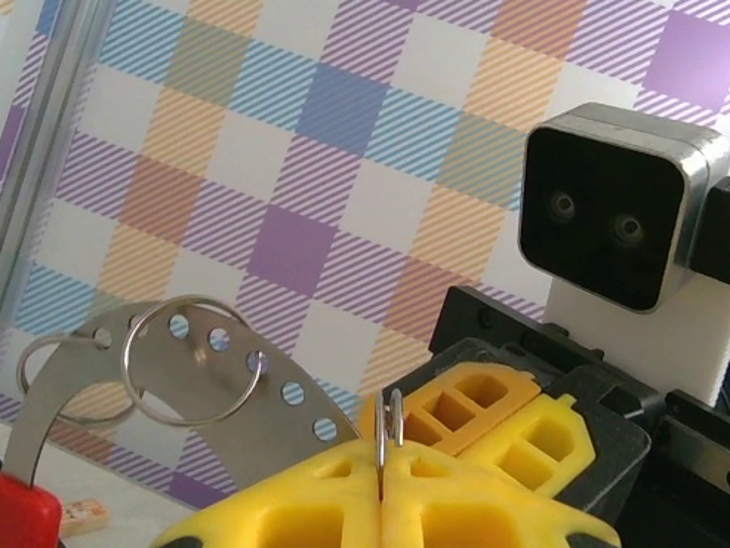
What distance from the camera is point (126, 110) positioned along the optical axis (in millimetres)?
712

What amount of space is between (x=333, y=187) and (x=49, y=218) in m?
0.368

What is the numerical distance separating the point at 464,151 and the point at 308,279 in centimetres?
23.4

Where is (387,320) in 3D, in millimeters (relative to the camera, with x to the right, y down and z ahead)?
(26, 54, 684)

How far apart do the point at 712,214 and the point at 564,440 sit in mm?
63

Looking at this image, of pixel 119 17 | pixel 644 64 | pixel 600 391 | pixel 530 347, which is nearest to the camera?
pixel 600 391

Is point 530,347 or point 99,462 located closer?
point 530,347

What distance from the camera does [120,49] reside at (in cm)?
70.7

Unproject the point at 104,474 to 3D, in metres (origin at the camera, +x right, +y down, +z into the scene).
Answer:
(-0.286, 0.220, 0.646)

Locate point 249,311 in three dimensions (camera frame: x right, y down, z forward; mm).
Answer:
(-139, 45, 708)

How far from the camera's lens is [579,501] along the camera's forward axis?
0.113 metres

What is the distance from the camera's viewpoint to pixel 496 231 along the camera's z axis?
2.161 feet

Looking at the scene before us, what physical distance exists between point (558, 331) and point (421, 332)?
1.665 feet

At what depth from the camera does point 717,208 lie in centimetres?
13.2

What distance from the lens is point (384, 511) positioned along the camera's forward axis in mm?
70

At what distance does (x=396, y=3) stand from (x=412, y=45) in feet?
0.169

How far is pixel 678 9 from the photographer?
0.613 meters

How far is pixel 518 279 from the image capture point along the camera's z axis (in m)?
0.659

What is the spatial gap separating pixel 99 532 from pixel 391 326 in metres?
0.359

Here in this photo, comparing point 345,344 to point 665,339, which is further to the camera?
point 345,344

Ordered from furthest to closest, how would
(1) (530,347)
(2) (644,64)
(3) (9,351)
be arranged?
(3) (9,351) > (2) (644,64) > (1) (530,347)

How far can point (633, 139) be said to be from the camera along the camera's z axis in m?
0.135
